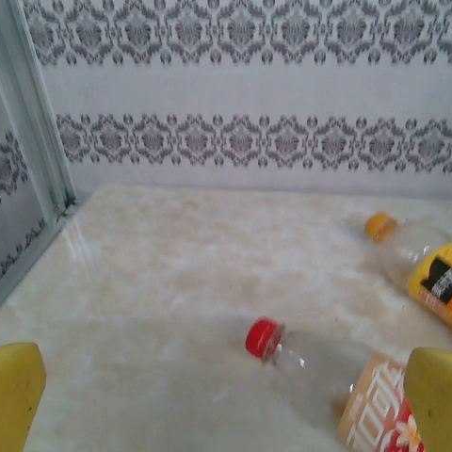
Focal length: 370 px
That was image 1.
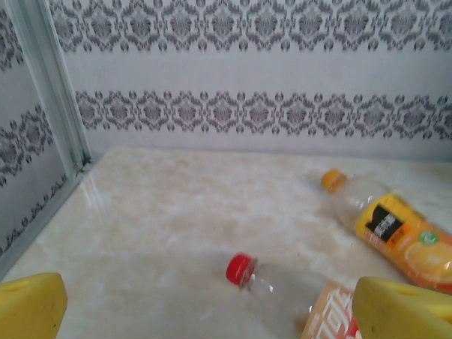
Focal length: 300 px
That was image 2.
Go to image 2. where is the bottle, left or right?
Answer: right
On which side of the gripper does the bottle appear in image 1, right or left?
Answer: right
